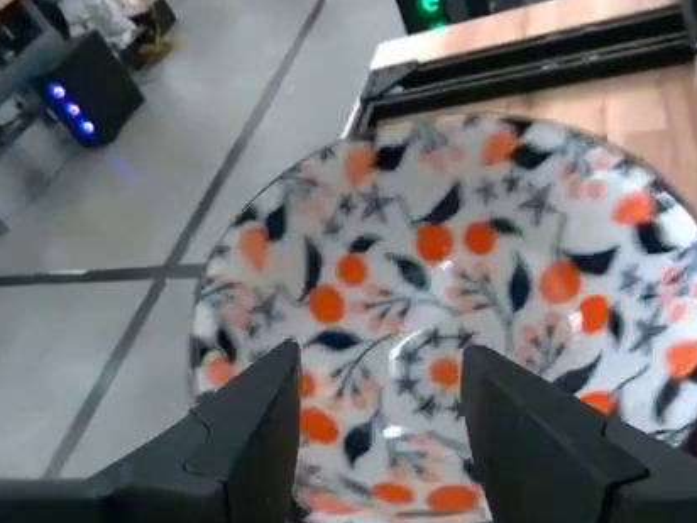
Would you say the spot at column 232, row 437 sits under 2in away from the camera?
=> no
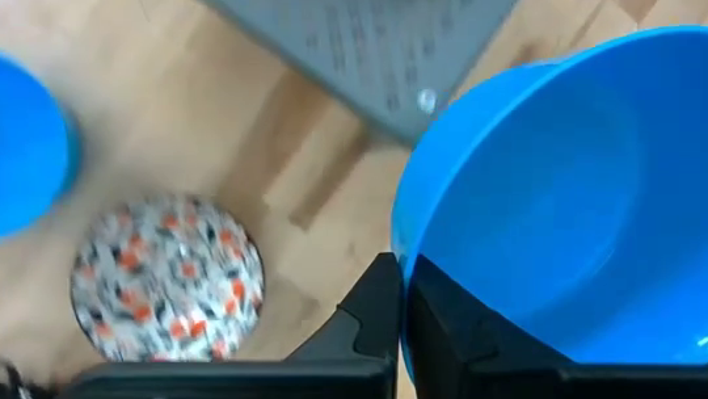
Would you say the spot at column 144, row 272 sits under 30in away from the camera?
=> yes
